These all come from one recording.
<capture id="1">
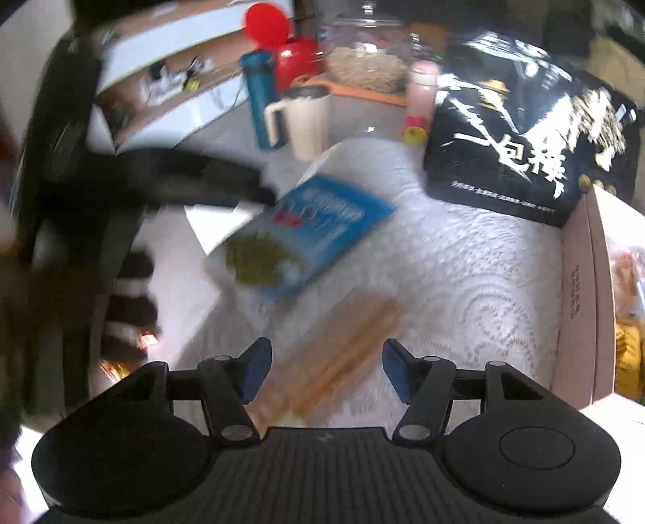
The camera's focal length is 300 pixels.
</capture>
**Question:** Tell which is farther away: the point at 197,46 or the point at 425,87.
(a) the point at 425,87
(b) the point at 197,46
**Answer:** b

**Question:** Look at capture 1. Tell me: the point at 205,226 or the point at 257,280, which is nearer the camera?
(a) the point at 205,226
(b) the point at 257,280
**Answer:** b

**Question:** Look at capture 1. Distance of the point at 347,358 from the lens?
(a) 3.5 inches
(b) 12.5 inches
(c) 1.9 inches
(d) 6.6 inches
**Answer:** d

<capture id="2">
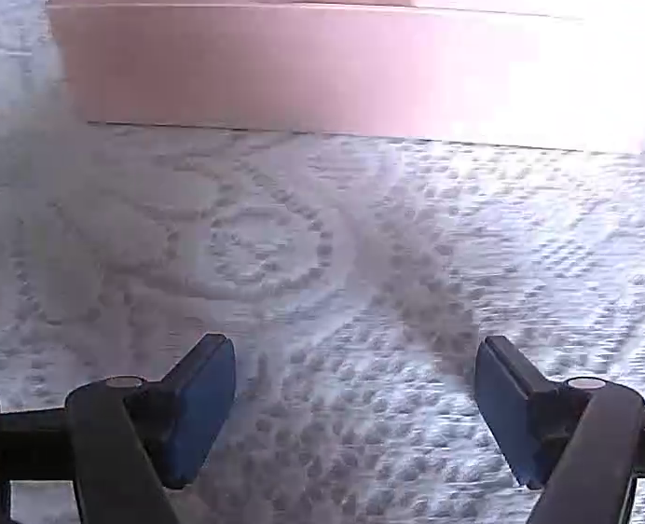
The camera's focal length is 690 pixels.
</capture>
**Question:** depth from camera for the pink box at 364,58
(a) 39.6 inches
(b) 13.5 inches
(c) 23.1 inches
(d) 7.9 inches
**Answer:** d

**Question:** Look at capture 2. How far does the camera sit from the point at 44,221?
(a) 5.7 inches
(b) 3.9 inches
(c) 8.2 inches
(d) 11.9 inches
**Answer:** c

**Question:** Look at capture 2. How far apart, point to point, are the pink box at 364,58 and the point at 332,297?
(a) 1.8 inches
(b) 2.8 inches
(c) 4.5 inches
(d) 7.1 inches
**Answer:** b

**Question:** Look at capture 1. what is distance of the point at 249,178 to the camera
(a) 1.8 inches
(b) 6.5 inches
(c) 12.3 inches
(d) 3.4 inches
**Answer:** b

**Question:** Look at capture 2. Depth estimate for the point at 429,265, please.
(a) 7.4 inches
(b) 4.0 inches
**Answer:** a

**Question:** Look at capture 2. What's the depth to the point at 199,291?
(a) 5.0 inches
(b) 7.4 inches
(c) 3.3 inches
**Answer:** b

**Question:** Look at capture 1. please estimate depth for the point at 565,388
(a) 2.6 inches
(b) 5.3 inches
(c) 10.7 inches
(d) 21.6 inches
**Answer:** b

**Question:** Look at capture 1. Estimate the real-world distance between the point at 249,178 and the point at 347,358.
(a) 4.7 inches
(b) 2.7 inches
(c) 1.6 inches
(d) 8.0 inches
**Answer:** a

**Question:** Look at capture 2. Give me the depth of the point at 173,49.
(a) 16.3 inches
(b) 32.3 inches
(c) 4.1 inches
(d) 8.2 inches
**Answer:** d

